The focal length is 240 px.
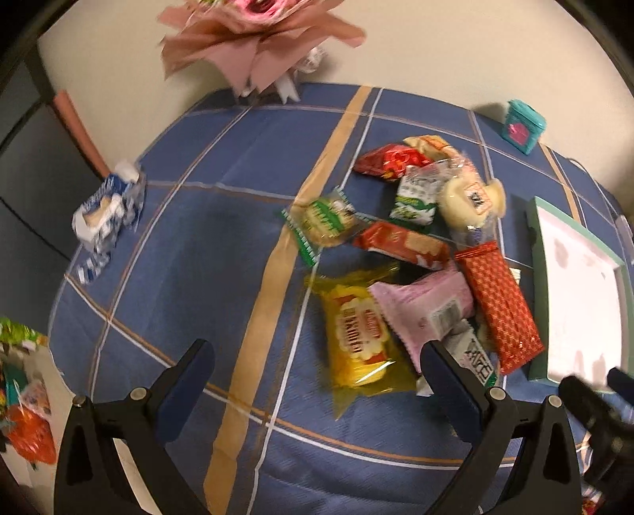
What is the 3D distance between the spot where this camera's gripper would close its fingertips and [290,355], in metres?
0.073

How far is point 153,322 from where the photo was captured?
8.35 inches

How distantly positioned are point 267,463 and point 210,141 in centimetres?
45.0

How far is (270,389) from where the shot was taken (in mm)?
180

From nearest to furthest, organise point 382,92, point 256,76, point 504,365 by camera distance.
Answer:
point 504,365, point 256,76, point 382,92

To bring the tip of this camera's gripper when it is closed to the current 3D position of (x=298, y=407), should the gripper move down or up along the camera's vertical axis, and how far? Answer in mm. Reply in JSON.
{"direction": "down", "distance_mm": 72}

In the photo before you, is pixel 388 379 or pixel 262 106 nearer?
pixel 388 379

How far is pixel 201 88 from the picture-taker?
0.452 m

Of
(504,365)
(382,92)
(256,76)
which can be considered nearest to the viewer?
(504,365)

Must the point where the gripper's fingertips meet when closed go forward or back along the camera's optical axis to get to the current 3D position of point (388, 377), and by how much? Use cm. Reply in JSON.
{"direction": "forward", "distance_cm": 2.3}

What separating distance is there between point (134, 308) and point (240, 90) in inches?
13.51

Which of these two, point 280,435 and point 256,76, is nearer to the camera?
point 280,435

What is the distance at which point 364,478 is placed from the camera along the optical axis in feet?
0.455

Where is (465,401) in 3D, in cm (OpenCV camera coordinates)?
(5.0, 4.3, 6.2)

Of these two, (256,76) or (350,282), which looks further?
(256,76)

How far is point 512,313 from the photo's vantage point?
0.158 metres

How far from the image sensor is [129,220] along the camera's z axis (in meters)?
0.255

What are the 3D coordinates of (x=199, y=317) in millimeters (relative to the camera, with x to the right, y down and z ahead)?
(-110, 43, 211)

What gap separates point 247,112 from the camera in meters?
0.381

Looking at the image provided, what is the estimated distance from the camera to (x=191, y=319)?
0.211m

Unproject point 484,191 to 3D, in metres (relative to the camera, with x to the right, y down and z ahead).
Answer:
(0.166, -0.079, 0.189)

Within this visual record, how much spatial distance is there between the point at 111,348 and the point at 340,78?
624 millimetres

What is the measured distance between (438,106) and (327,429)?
545mm

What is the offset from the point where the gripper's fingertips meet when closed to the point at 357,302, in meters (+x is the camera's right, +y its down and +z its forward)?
(0.029, -0.014, 0.034)

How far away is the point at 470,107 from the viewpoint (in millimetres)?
355

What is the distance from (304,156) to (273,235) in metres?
0.130

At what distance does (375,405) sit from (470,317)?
0.367ft
